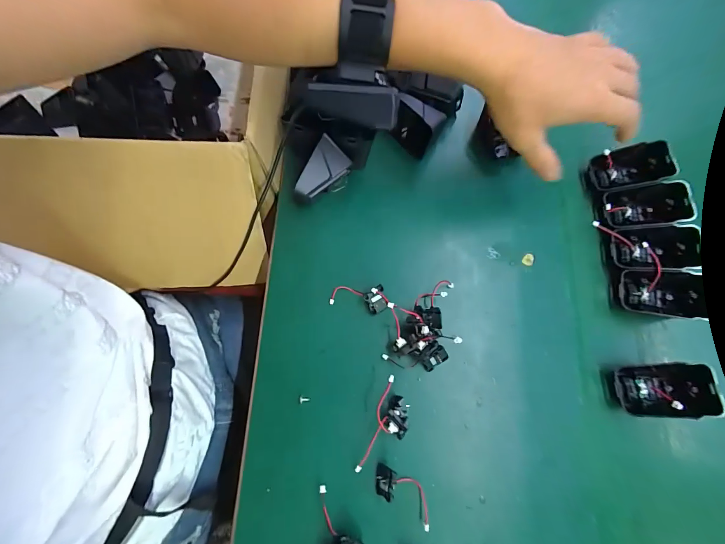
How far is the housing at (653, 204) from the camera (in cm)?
33.0
